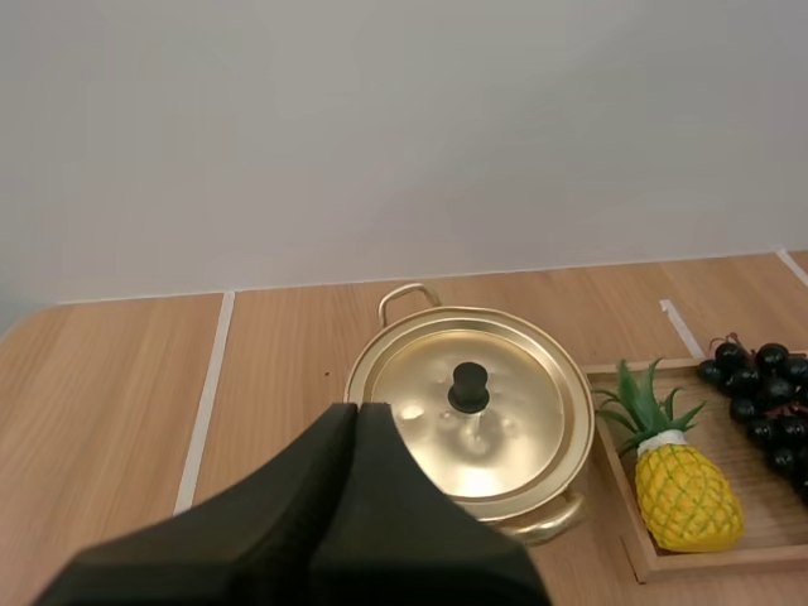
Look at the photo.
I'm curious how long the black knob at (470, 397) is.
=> 3.4 centimetres
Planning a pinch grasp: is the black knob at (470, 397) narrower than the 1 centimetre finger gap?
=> no
